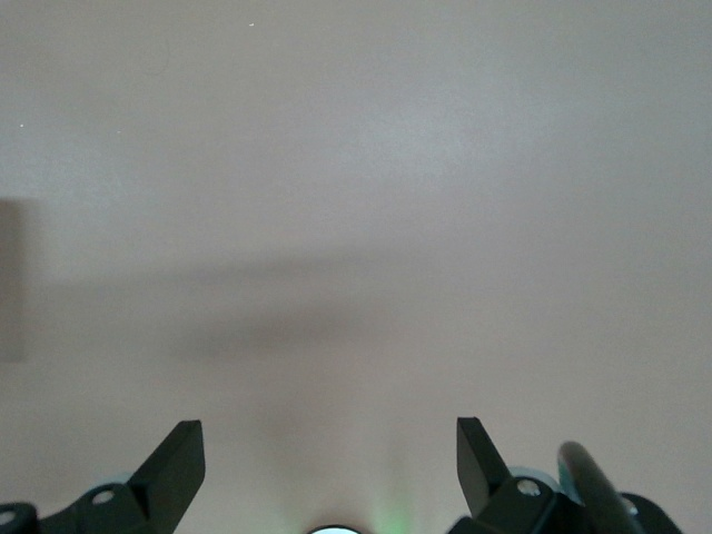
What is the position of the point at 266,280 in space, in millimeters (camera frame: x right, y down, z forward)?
(-138, 18, 646)

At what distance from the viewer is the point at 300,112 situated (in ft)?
1.978

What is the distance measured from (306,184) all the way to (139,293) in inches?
12.04

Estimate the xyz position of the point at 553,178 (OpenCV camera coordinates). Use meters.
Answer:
(0.278, -0.129, 0.612)

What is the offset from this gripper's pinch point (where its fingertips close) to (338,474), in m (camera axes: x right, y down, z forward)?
(-0.022, 0.278, 0.539)

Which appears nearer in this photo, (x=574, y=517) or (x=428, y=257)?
(x=574, y=517)

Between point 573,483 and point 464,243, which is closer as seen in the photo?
point 573,483

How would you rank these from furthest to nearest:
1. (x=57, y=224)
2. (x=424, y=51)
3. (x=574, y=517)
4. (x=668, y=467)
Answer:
1. (x=668, y=467)
2. (x=57, y=224)
3. (x=424, y=51)
4. (x=574, y=517)

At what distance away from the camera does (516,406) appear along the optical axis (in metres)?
0.675

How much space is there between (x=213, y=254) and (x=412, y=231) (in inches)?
11.69

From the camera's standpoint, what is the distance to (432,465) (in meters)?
0.696

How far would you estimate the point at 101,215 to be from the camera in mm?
633

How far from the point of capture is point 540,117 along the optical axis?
1.961 feet

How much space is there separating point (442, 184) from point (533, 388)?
0.349 meters

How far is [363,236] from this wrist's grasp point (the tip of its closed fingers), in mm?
481

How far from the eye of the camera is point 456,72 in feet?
1.933

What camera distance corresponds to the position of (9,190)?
2.064ft

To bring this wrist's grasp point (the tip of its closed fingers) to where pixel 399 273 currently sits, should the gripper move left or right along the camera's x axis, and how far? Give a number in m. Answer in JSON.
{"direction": "right", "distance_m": 0.072}

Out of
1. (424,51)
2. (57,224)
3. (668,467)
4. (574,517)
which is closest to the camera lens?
(574,517)

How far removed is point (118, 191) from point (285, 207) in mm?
247

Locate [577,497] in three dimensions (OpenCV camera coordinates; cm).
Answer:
(5.6, 5.9, 10.9)

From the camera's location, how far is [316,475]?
70.3cm

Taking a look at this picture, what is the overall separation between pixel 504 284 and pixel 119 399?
63.1 centimetres

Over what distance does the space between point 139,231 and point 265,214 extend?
0.628ft

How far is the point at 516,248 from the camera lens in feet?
2.069

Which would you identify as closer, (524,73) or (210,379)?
(524,73)

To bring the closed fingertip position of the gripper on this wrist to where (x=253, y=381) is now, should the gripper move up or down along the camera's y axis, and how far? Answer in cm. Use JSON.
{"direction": "down", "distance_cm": 11.7}
